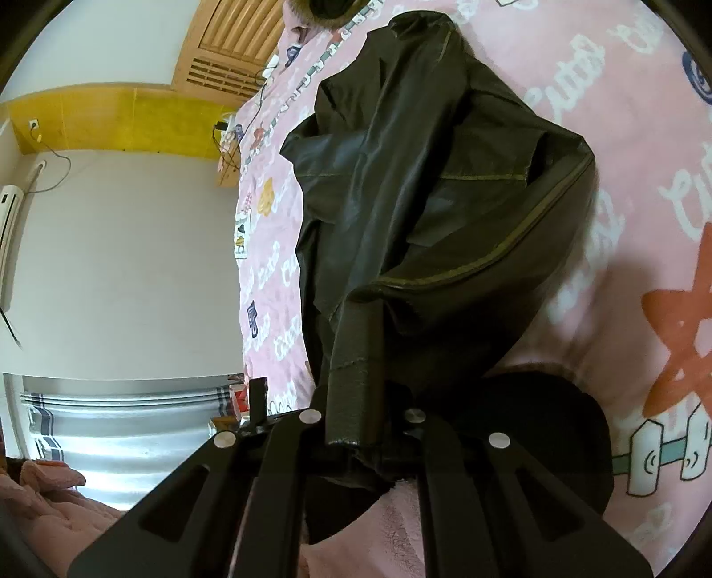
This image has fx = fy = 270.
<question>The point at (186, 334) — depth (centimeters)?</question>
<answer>It's 143.8cm away.</answer>
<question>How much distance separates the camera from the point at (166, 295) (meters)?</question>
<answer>I'd estimate 1.386m.</answer>
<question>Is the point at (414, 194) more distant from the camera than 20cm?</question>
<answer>Yep.</answer>
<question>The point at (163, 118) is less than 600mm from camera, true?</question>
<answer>Nope.</answer>
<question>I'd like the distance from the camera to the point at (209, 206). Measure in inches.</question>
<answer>Its depth is about 64.1in.</answer>
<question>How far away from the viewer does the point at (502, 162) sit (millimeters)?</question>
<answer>222mm or so.</answer>
